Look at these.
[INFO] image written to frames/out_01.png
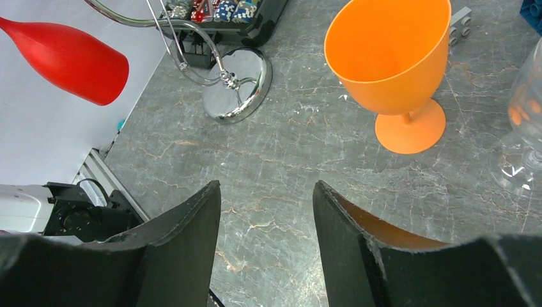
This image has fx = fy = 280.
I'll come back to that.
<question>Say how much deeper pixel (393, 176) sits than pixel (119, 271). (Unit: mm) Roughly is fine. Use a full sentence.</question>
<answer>Taking pixel (119, 271) as the reference, pixel (393, 176) is farther away by 262 millimetres.</answer>
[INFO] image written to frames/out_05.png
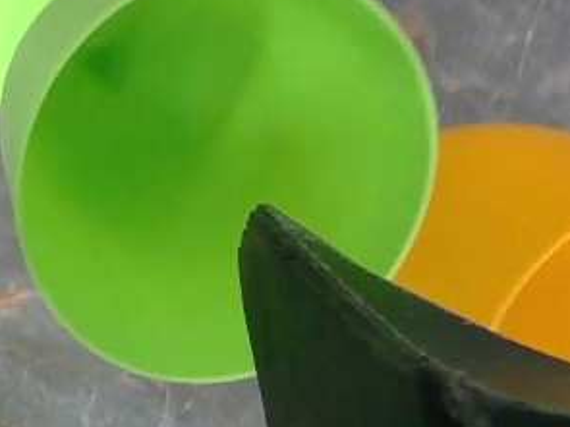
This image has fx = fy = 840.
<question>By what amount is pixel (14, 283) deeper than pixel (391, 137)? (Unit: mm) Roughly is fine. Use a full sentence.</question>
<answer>Along the depth axis, pixel (14, 283) lies beyond pixel (391, 137) by 145 millimetres.</answer>
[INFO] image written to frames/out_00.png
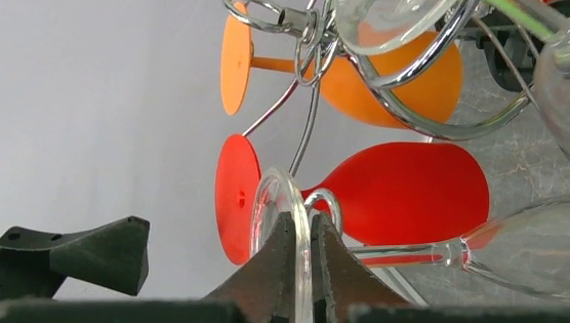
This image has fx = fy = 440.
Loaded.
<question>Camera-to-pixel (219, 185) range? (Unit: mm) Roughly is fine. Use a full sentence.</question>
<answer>From the viewpoint of this photo, pixel (219, 185) is 283 millimetres away.</answer>
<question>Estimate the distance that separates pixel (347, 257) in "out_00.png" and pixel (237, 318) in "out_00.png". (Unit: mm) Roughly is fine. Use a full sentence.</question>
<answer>The segment joining pixel (347, 257) in "out_00.png" and pixel (237, 318) in "out_00.png" has a length of 67 millimetres.</answer>
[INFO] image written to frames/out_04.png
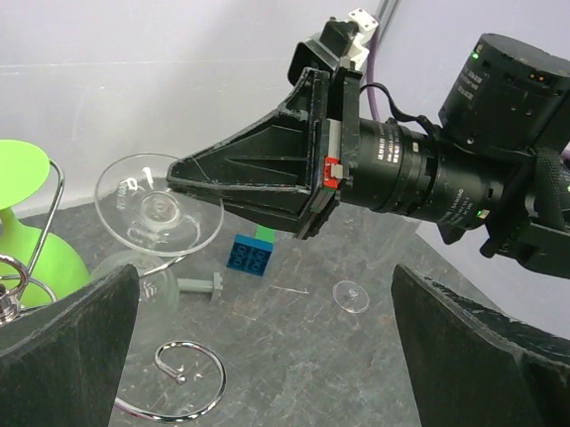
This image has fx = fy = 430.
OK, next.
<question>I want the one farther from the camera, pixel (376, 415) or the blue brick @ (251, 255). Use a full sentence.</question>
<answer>Of pixel (376, 415) and the blue brick @ (251, 255), the camera is farther from the blue brick @ (251, 255).</answer>
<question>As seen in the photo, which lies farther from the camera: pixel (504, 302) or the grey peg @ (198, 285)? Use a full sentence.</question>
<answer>For pixel (504, 302) versus the grey peg @ (198, 285), the deeper object is pixel (504, 302).</answer>
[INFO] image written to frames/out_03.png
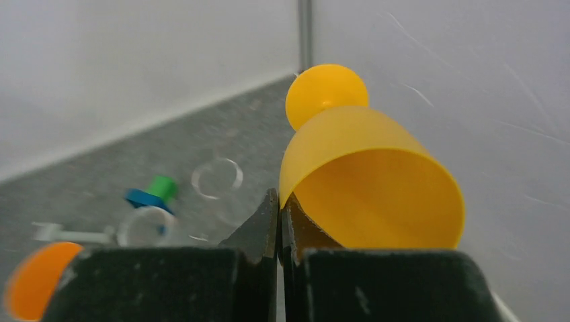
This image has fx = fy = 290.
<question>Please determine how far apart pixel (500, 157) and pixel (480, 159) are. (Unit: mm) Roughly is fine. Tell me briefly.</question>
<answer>As the crow flies, pixel (500, 157) to pixel (480, 159) is 30 millimetres.</answer>
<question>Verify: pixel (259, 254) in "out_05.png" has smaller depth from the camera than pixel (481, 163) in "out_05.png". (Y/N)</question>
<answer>Y.</answer>
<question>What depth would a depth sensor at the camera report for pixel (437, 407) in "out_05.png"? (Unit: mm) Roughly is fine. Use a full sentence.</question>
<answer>Along the camera's viewing axis, pixel (437, 407) in "out_05.png" is 78 millimetres out.</answer>
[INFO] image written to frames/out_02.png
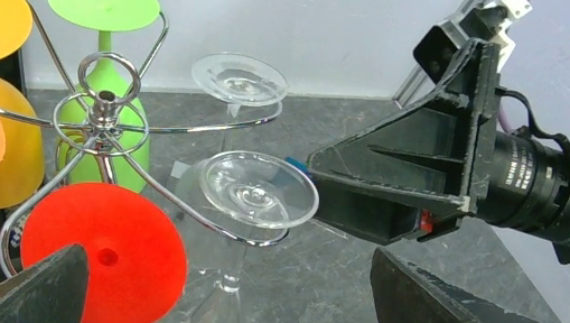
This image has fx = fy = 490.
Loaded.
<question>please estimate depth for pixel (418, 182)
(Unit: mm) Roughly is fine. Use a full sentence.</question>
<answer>From the viewpoint of this photo, pixel (418, 182) is 269 millimetres away.</answer>
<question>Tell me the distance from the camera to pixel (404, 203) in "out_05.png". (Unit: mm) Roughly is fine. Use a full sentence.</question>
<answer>The distance from the camera to pixel (404, 203) in "out_05.png" is 181 millimetres.</answer>
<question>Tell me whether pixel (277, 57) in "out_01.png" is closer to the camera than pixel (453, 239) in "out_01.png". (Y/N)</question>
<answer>N.</answer>
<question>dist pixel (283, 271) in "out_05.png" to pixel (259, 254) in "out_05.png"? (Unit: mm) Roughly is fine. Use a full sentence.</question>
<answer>The distance of pixel (283, 271) in "out_05.png" from pixel (259, 254) in "out_05.png" is about 14 millimetres.</answer>
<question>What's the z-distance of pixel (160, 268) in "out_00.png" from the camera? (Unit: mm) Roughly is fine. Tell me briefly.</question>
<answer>Pixel (160, 268) in "out_00.png" appears at a camera distance of 673 millimetres.</answer>
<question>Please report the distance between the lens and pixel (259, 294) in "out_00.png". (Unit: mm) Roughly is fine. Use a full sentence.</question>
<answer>The estimated depth of pixel (259, 294) in "out_00.png" from the camera is 80 millimetres.</answer>
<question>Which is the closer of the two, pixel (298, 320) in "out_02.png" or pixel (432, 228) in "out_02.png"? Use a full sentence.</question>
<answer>Looking at pixel (298, 320) in "out_02.png" and pixel (432, 228) in "out_02.png", what sits nearer the lens is pixel (432, 228) in "out_02.png".</answer>
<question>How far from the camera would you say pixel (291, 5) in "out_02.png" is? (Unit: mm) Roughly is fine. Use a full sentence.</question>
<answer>The picture puts pixel (291, 5) in "out_02.png" at a depth of 856 millimetres.</answer>
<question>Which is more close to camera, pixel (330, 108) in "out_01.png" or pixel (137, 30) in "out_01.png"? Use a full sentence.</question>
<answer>In the comparison between pixel (330, 108) in "out_01.png" and pixel (137, 30) in "out_01.png", the closer to the camera is pixel (330, 108) in "out_01.png".</answer>
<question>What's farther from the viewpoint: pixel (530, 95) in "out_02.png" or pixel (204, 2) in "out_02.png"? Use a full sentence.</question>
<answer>Between pixel (204, 2) in "out_02.png" and pixel (530, 95) in "out_02.png", the one that lies farther from the camera is pixel (530, 95) in "out_02.png".</answer>
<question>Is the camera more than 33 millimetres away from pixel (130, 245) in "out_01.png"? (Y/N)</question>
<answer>Y.</answer>
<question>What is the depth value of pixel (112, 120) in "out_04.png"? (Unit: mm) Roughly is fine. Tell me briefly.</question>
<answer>The camera depth at pixel (112, 120) in "out_04.png" is 705 millimetres.</answer>
